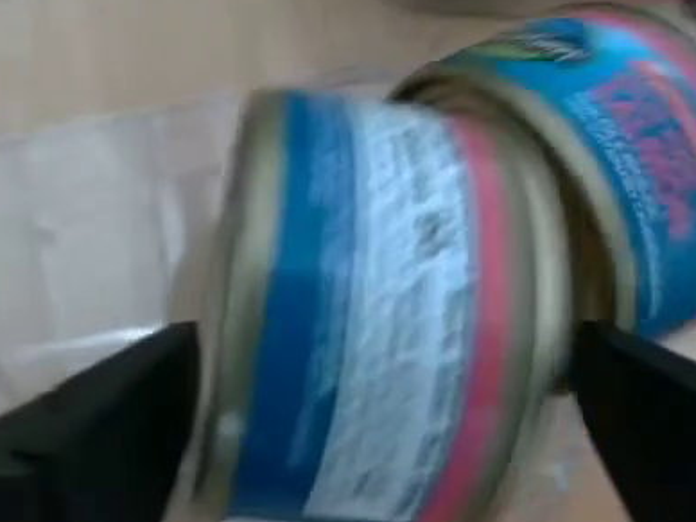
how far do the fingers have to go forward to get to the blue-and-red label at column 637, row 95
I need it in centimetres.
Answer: 1.2 centimetres.
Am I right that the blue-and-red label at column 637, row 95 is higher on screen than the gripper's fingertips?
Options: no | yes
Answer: yes
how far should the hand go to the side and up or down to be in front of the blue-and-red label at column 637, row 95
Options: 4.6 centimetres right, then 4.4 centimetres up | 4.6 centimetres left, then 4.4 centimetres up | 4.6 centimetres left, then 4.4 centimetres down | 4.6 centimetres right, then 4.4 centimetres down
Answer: 4.6 centimetres right, then 4.4 centimetres up
